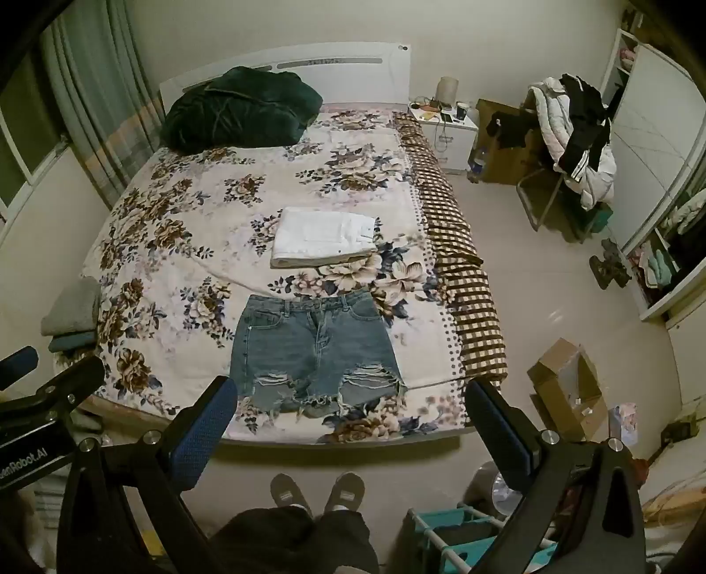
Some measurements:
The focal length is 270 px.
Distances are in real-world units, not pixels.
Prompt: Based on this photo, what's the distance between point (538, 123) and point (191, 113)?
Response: 237 centimeters

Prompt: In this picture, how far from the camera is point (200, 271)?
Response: 84 centimeters

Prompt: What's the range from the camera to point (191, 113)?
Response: 108 centimeters

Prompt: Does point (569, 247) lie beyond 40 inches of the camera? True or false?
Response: true

